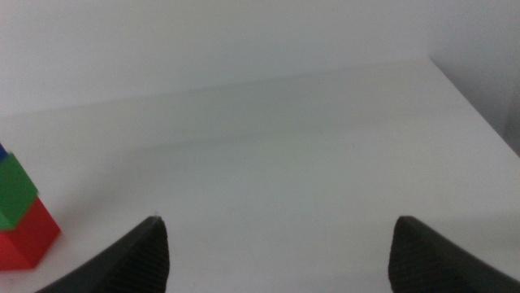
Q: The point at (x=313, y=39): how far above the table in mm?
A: 54
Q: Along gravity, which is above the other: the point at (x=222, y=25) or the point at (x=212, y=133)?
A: point at (x=222, y=25)
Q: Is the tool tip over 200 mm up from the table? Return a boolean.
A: false
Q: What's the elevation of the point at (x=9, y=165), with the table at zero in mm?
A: 87
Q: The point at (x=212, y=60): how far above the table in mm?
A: 42
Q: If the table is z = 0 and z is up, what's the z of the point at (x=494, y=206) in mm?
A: 0
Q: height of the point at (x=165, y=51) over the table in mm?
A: 65
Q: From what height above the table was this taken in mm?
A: 249
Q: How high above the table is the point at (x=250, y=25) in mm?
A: 89
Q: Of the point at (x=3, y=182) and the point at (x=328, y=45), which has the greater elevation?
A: point at (x=3, y=182)
